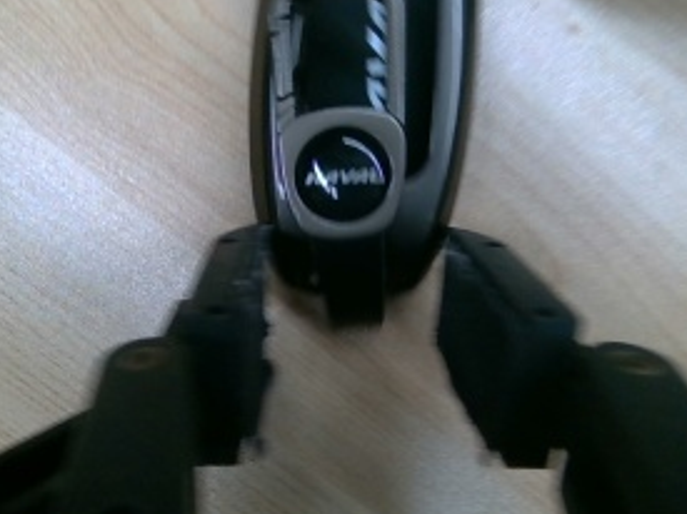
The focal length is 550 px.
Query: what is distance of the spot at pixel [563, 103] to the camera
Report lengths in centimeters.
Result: roughly 11.6 cm
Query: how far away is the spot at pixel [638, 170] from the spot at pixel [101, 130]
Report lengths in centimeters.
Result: roughly 11.5 cm
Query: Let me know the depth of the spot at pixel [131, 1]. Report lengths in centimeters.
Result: roughly 10.9 cm
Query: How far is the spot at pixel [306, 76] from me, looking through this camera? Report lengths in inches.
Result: roughly 3.1 in
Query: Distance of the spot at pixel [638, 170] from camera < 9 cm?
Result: no
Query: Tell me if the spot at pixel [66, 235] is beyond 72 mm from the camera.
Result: yes
